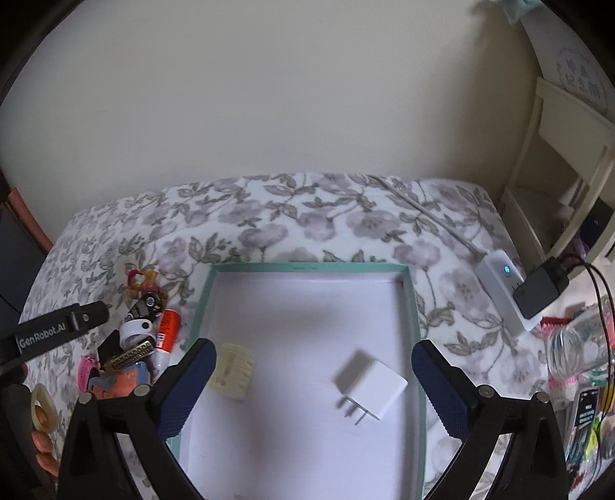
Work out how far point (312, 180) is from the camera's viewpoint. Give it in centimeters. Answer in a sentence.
The camera is 40.0 cm from point (312, 180).
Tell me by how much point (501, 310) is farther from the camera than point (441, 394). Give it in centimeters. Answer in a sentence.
I'd say 15.2 cm.
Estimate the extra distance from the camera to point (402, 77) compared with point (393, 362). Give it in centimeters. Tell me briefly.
Roughly 5.0 cm.
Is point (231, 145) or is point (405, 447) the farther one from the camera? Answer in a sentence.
It's point (231, 145).
